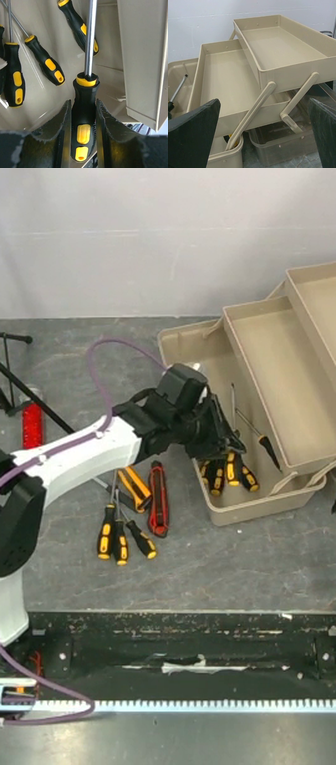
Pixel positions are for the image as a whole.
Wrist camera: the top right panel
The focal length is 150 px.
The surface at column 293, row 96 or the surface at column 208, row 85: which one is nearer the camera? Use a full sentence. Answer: Looking at the surface at column 293, row 96 and the surface at column 208, row 85, what sits nearer the lens is the surface at column 293, row 96.
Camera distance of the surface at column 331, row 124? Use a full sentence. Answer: From where the picture was taken, the surface at column 331, row 124 is about 92 mm away.
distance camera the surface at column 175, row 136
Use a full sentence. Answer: Relative to the camera, the surface at column 175, row 136 sits at a depth of 81 mm.
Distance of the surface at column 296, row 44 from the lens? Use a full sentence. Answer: The depth of the surface at column 296, row 44 is 382 mm.
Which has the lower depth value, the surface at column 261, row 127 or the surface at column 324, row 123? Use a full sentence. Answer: Between the surface at column 324, row 123 and the surface at column 261, row 127, the nearer to the camera turns out to be the surface at column 324, row 123.
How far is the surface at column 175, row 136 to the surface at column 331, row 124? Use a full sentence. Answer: The real-world distance between the surface at column 175, row 136 and the surface at column 331, row 124 is approximately 91 mm.
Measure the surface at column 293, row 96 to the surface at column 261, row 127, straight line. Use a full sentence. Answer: From the surface at column 293, row 96 to the surface at column 261, row 127 it is 194 mm.
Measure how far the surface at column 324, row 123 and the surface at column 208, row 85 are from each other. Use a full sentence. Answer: The surface at column 324, row 123 and the surface at column 208, row 85 are 319 mm apart.
